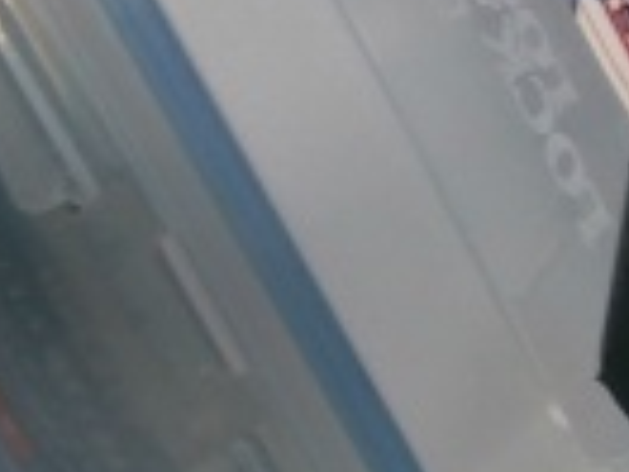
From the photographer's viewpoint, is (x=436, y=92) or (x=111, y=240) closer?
(x=111, y=240)

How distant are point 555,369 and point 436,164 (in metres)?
0.023

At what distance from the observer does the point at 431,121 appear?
0.103 meters

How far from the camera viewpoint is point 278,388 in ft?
0.272

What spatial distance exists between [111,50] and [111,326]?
0.94 inches

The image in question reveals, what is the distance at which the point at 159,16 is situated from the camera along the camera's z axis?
0.259 ft

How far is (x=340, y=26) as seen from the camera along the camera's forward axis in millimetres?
98

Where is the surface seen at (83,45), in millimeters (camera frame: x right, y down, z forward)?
(-18, -15, 78)

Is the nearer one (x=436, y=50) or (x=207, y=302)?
(x=207, y=302)

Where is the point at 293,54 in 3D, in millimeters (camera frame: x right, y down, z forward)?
(-2, -16, 92)

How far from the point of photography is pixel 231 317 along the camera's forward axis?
82 millimetres

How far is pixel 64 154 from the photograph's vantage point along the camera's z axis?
0.082 meters

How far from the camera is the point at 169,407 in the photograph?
0.287ft

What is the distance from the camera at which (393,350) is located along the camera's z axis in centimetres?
9.2

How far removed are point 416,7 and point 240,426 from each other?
0.047 metres

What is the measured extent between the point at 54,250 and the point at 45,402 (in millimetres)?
15

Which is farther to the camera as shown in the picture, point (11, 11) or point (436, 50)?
point (436, 50)

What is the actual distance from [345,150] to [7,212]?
3.0cm

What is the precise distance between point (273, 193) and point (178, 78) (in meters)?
0.013

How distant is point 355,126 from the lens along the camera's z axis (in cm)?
9.5

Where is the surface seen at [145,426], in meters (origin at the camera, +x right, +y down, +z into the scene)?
(-0.015, 0.017, 0.091)
